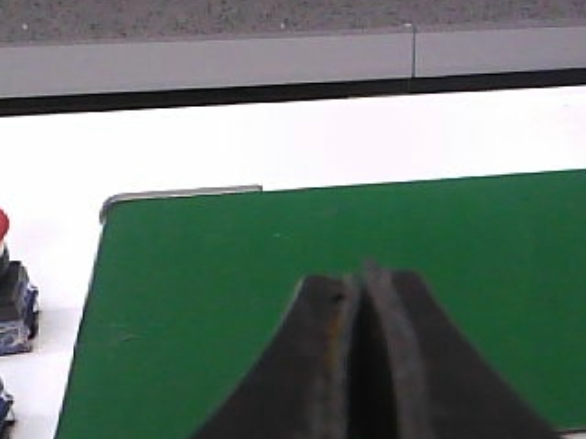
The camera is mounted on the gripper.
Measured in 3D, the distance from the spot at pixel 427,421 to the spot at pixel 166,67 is 56 centimeters.
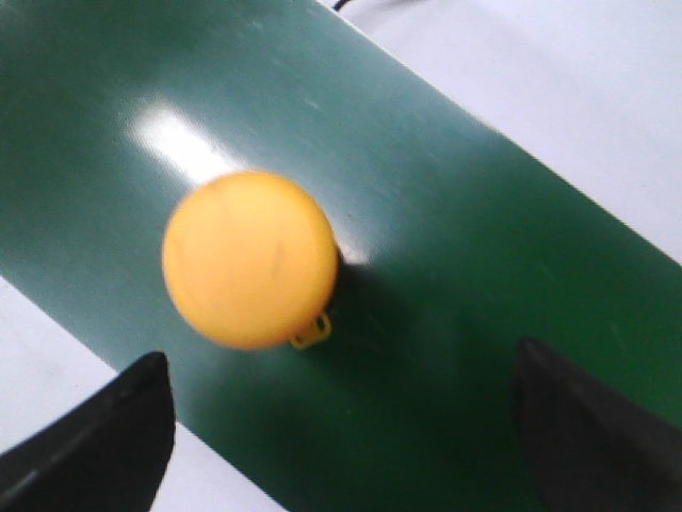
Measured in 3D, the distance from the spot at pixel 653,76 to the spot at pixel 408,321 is 19 centimeters.
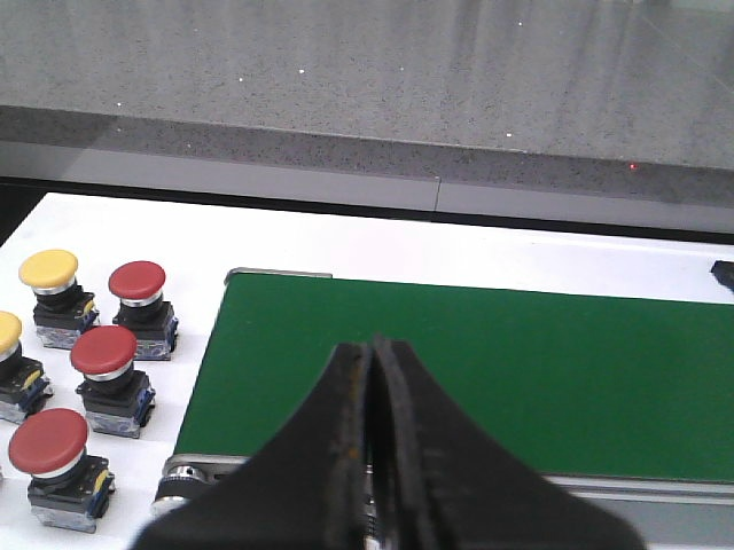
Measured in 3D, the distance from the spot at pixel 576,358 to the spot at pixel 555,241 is 24 centimeters.
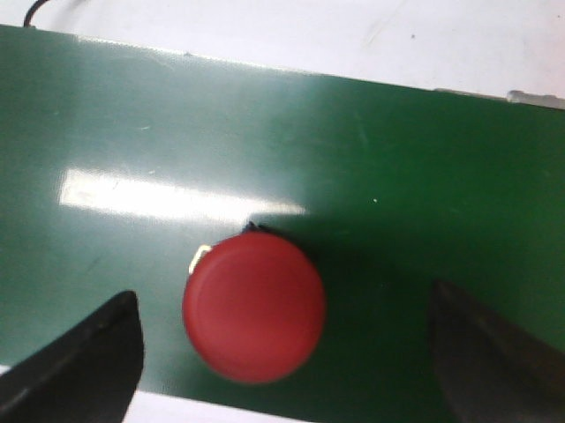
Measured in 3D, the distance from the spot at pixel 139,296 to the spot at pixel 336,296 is 8 centimeters.
